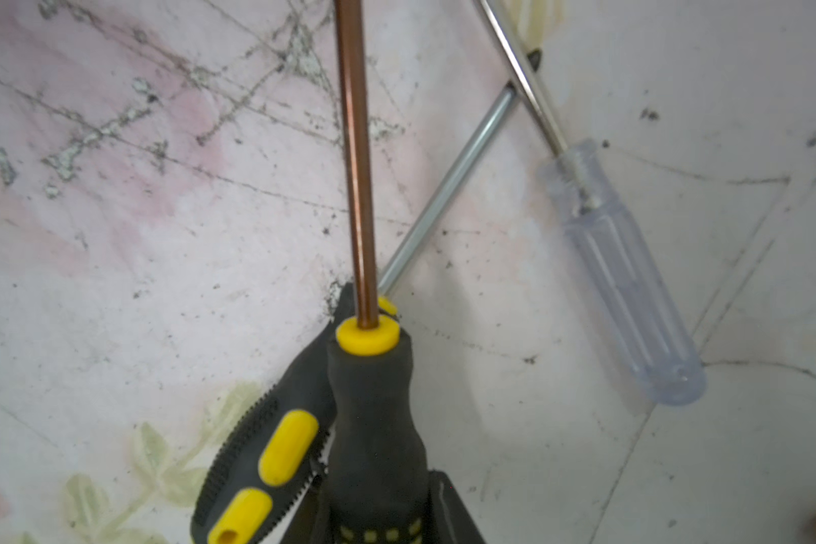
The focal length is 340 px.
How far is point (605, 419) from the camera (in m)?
0.114
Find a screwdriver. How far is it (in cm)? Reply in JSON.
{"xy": [656, 344], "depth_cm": 11.0}
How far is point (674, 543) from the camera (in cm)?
12.2
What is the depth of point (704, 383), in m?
0.112
